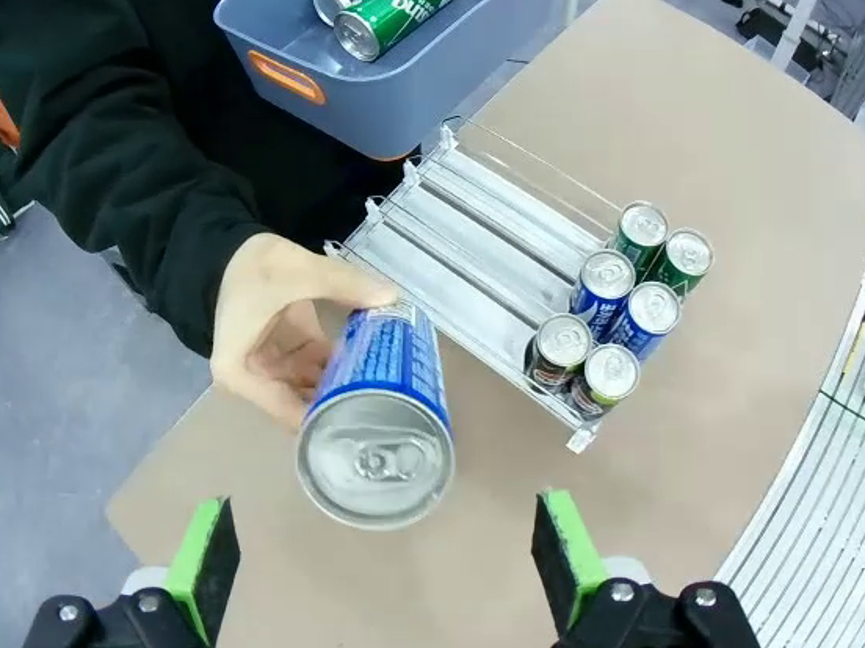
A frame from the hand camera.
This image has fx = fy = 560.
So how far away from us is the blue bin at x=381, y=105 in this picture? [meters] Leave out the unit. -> 0.375
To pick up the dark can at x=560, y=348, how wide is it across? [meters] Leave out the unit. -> 0.052
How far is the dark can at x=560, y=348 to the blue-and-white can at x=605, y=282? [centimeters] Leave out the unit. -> 7.6
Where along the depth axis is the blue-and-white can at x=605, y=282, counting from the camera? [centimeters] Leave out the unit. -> 49.7
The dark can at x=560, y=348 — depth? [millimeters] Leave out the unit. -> 500
